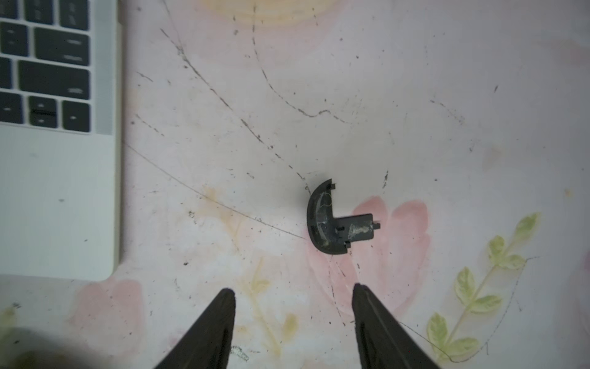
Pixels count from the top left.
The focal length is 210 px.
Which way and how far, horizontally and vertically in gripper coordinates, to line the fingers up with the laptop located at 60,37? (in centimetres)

14.0 cm to the left / 10.4 cm up

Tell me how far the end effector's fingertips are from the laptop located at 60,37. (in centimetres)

Around 19.2 cm

